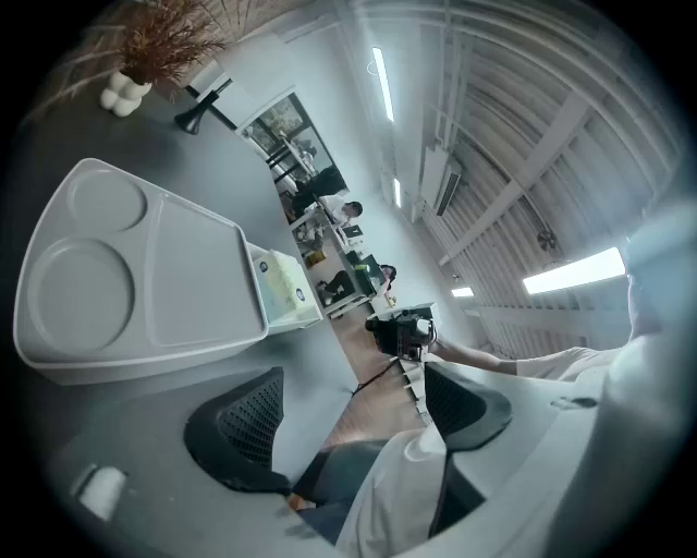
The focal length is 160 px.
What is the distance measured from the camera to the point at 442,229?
3.755m

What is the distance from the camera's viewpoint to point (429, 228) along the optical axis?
437.5cm

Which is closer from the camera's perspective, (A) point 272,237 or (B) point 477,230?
(A) point 272,237

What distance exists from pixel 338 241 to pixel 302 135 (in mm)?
3179

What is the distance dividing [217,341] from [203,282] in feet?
0.227

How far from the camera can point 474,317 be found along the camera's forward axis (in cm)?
379.5

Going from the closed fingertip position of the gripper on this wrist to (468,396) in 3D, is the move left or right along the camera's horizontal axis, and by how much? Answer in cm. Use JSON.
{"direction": "right", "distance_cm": 4.8}

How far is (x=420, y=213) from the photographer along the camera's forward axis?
4.256m

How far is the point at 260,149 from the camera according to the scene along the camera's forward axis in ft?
9.056

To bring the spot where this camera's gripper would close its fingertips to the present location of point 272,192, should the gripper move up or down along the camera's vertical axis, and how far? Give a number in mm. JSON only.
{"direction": "up", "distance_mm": 473}

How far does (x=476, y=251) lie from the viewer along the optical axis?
2.779 m

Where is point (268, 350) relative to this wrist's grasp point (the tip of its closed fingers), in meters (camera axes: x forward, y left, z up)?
(0.175, 0.168, -0.082)

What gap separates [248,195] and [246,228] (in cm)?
17.9

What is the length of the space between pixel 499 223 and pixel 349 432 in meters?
3.587

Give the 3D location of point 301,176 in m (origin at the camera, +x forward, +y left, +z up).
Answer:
(3.504, 1.212, 2.533)

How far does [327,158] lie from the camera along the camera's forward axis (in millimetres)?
3542

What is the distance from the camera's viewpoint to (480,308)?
11.066 ft

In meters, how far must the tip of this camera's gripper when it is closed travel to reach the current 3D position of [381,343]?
0.301

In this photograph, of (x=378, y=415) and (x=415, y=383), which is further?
(x=415, y=383)

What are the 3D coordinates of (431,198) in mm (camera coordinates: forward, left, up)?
(2938, -1631, 1653)

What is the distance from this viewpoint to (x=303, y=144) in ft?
9.994

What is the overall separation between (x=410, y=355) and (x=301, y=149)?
175.69 inches

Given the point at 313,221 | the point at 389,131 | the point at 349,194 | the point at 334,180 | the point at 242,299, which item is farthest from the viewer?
the point at 349,194

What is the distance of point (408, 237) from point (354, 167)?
244.4cm

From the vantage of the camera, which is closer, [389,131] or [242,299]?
[242,299]

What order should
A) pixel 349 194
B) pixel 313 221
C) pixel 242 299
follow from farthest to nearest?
pixel 349 194
pixel 313 221
pixel 242 299

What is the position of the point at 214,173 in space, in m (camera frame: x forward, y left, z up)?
(0.339, 0.392, 0.305)
